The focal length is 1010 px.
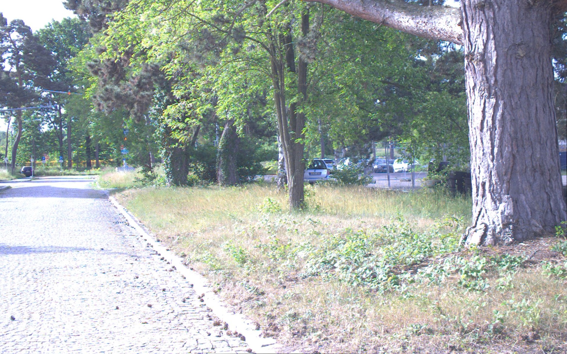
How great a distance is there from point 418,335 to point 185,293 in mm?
5254

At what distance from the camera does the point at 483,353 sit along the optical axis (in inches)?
271

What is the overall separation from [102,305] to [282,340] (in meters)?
3.50

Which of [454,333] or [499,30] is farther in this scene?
[499,30]

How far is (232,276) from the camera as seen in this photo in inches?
481

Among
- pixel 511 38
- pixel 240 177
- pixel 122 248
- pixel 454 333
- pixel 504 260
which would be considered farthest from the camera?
pixel 240 177

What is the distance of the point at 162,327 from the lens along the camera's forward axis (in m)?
9.38

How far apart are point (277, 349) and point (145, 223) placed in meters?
17.2

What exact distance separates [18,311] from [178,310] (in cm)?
167

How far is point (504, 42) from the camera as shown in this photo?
1032 centimetres

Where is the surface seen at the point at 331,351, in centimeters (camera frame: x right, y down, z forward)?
(36, 128, 734)

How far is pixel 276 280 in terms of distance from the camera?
11.1m

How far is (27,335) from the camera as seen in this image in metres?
9.04

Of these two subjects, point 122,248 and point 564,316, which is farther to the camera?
point 122,248

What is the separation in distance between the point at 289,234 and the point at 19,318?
6632mm

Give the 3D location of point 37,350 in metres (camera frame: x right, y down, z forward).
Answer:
(-2.01, 1.45, 8.31)

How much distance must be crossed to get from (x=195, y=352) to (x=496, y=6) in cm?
483

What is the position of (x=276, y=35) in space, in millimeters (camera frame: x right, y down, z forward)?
(-108, -2973, 21897)

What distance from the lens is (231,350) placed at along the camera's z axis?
8111 millimetres

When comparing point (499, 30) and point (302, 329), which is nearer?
point (302, 329)

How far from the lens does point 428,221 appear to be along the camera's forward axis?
1834 cm

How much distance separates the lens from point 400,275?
1004 centimetres

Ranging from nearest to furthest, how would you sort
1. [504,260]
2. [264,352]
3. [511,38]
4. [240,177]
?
[264,352]
[504,260]
[511,38]
[240,177]
